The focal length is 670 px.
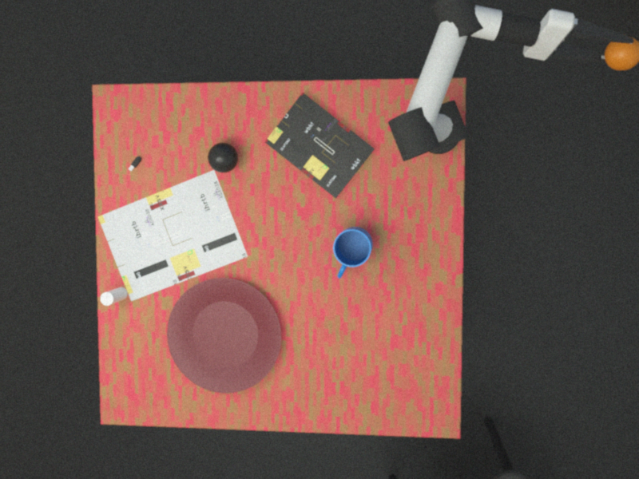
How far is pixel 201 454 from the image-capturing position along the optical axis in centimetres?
234.7

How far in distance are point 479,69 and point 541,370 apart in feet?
3.287

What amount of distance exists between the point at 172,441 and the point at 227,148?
4.354 feet

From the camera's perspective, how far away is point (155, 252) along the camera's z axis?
1.539 m

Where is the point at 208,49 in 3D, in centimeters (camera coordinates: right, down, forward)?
(-37.1, -63.6, 224.0)

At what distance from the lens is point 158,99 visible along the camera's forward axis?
4.962 ft

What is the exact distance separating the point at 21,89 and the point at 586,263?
78.69 inches

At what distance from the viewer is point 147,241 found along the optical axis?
60.60 inches

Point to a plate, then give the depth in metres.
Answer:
(224, 335), 1.531 metres

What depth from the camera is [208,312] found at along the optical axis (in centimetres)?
153.1

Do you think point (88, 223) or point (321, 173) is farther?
point (88, 223)

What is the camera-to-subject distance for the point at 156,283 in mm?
1544

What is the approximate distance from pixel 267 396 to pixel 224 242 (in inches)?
14.49

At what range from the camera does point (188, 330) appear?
1537mm

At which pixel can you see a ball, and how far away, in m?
(223, 157), 1.439 m

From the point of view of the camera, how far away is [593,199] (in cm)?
213.8

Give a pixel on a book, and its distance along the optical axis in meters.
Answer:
[319,145], 1.467 meters

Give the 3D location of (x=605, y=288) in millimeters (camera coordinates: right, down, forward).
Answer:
(923, 158, 2153)

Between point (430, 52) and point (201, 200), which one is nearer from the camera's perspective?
point (430, 52)

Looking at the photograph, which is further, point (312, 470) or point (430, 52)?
point (312, 470)
